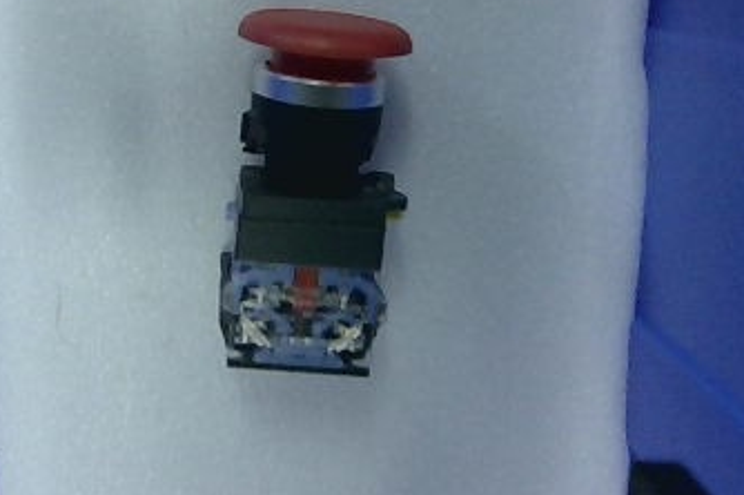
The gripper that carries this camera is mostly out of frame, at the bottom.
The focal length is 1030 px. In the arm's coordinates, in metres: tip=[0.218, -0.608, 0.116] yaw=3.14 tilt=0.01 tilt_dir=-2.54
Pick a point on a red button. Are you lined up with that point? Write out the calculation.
Red button: pixel (326, 45)
Going straight down, the gripper lands at: (295, 337)
Gap right in the picture ≈ 0.008 m
Gap up in the picture ≈ 0.065 m
Picture right, in the arm's axes = (cos(yaw), sin(yaw)) = (cos(3.14), sin(3.14)) = (-1.000, 0.002)
Picture up, in the arm's axes = (-sin(yaw), cos(yaw)) = (-0.002, -1.000)
Move = gap right × picture right + gap up × picture up = 0.008 × (-1.000, 0.002) + 0.065 × (-0.002, -1.000) = (-0.008, -0.065) m
Goal = tip + move = (0.218, -0.608) + (-0.008, -0.065) = (0.210, -0.673) m
Distance to move = √((-0.008)² + (-0.065)²) = 0.065 m
Lined up (within 0.02 m)? 0.065 ≥ 0.02, so no
